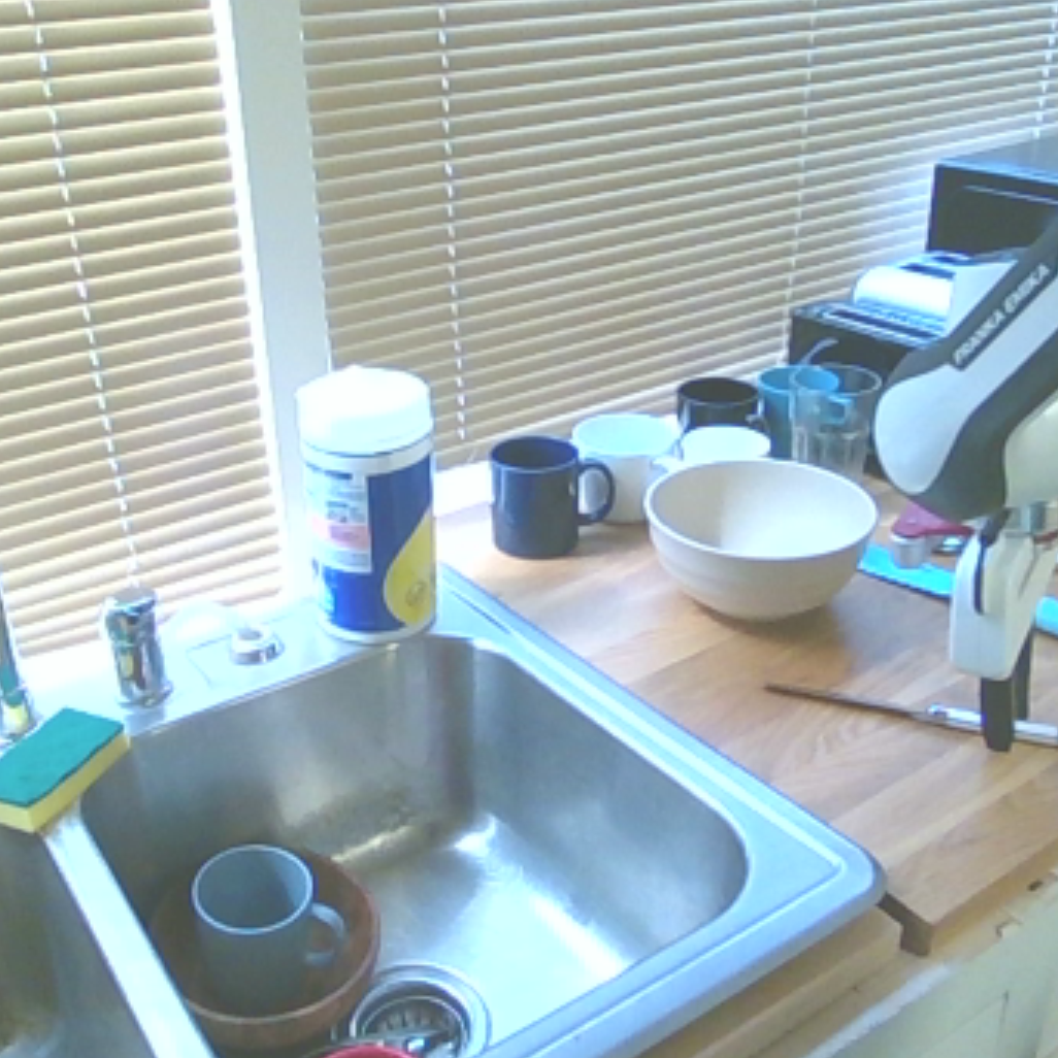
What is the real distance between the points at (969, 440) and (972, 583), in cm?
14.4
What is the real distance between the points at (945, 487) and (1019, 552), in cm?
14.3
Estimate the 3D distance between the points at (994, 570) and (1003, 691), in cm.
12.0
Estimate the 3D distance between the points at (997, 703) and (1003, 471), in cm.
25.1
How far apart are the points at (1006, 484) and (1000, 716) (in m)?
0.250
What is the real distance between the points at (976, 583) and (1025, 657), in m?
0.171
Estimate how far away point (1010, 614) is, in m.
0.750
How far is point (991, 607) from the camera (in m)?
0.751
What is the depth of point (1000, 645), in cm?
75.3
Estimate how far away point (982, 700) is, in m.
0.836
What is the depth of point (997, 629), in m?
0.751
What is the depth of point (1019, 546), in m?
0.773
